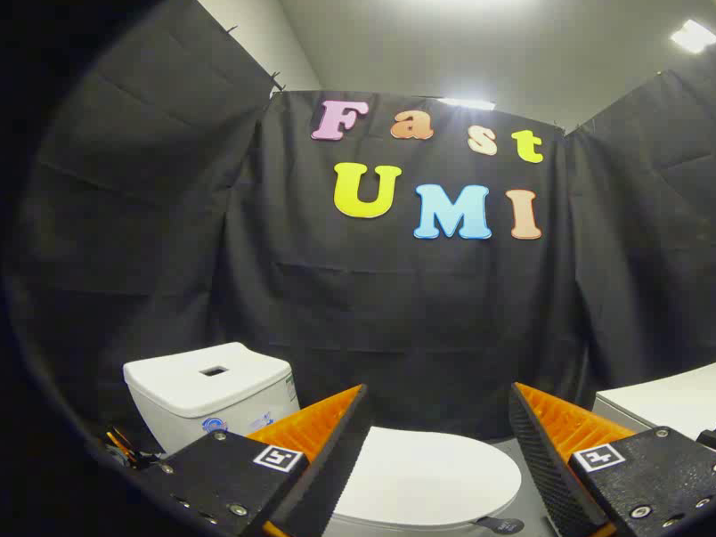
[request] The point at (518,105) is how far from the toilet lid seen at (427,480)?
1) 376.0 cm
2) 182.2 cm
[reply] 1) 376.0 cm
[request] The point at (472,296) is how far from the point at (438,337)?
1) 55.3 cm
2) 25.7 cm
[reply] 2) 25.7 cm
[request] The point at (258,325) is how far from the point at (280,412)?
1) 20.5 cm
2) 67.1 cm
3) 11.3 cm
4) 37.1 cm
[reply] 2) 67.1 cm
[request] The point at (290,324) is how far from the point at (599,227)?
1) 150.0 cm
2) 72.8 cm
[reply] 1) 150.0 cm
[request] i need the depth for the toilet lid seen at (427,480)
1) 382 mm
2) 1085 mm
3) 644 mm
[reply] 1) 382 mm
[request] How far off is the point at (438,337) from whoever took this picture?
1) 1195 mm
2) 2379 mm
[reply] 1) 1195 mm
